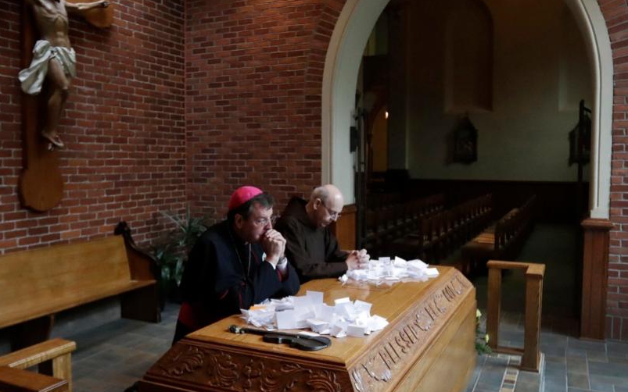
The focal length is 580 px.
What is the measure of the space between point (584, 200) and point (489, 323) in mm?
8438

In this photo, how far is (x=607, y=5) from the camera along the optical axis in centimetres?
522

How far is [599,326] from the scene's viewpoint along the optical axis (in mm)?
5316

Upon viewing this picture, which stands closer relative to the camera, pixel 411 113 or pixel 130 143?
pixel 130 143

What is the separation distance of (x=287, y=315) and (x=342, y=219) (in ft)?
12.8

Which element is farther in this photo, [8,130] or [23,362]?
[8,130]

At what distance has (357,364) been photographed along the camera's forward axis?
7.07 feet

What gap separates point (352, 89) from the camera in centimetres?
663

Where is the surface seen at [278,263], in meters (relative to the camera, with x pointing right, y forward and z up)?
(-0.20, 3.23, -0.38)

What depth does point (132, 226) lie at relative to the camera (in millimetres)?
6062

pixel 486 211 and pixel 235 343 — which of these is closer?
pixel 235 343

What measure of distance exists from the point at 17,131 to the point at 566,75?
472 inches

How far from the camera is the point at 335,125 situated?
6.23m

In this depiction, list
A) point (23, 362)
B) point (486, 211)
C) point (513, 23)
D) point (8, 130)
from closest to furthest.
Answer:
point (23, 362), point (8, 130), point (486, 211), point (513, 23)

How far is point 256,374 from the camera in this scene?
2.18 m

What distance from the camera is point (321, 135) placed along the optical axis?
20.4 ft

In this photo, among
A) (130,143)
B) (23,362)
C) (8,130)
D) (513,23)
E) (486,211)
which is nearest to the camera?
(23,362)

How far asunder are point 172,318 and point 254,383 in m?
3.88

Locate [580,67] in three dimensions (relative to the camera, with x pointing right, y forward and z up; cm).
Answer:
(583, 1319, 282)

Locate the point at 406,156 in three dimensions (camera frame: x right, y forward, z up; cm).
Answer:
(224, 1442, 97)

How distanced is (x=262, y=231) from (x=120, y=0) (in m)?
4.01

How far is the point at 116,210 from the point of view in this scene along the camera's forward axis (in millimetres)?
5841

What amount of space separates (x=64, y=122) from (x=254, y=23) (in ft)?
7.93
